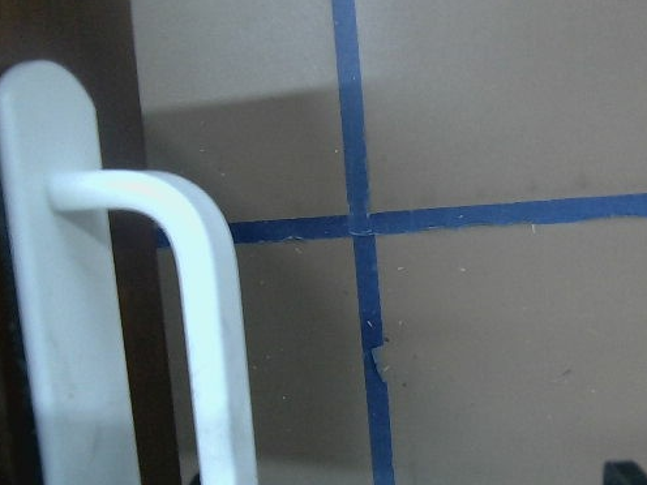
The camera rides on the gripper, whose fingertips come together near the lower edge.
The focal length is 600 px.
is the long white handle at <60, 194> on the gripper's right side No.
